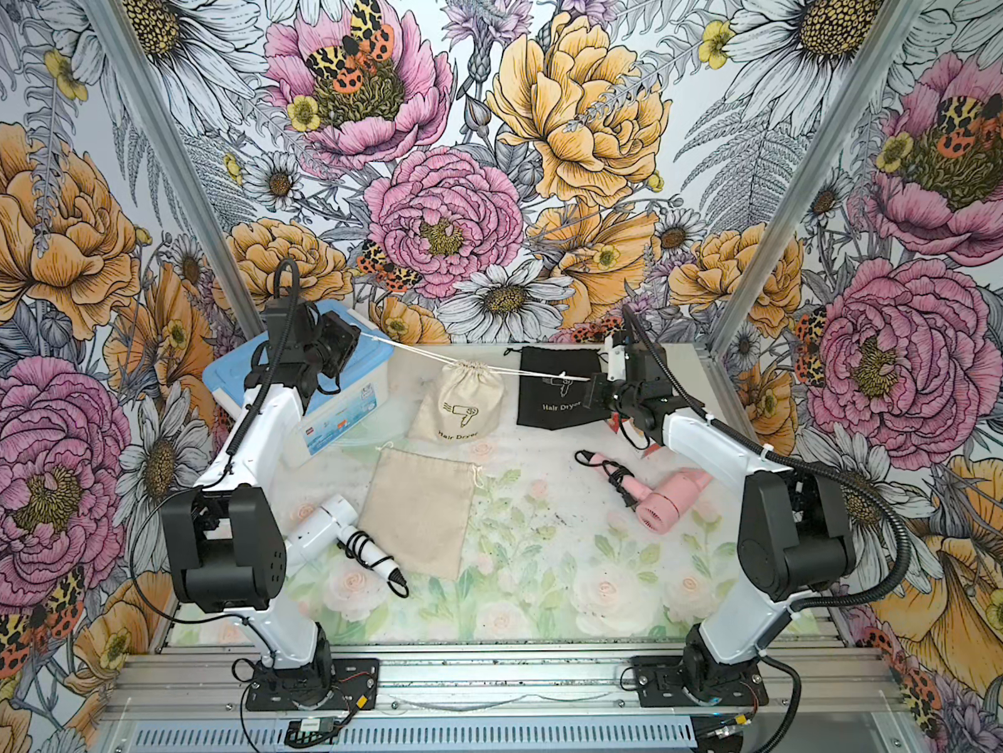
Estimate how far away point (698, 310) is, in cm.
120.5
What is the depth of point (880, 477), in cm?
78.8
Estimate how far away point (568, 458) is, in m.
1.028
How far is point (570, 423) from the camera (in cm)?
106.5
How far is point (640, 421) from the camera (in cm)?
70.7
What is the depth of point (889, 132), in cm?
76.8
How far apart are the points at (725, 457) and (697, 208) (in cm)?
65.0
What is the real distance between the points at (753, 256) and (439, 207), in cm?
71.3
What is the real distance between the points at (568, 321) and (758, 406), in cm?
49.1
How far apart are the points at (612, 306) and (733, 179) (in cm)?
36.3
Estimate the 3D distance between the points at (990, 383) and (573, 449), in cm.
63.6
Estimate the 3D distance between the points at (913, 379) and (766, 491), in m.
0.460
